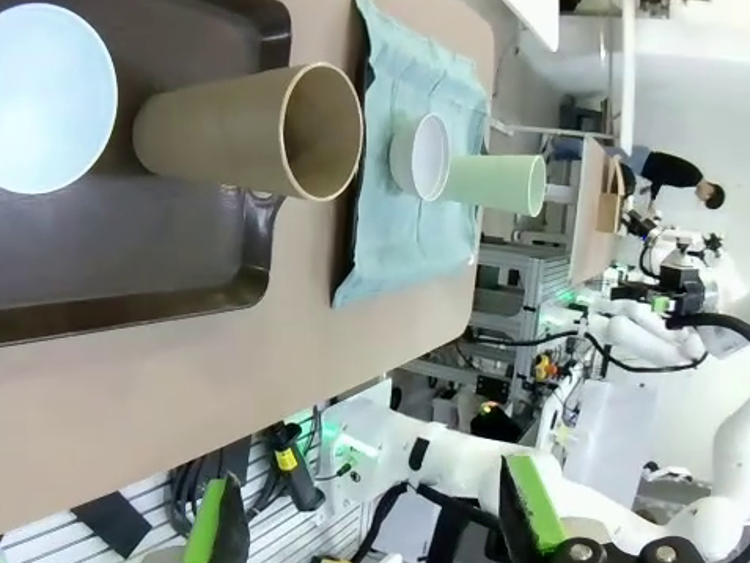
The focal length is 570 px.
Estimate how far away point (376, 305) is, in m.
0.78
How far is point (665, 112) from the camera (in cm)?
470.8
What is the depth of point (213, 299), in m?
0.49
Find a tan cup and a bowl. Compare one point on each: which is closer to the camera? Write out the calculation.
Tan cup: pixel (198, 129), depth ≈ 35.3 cm
Bowl: pixel (33, 77), depth ≈ 29.7 cm
Depths: 29.7 < 35.3
Answer: bowl
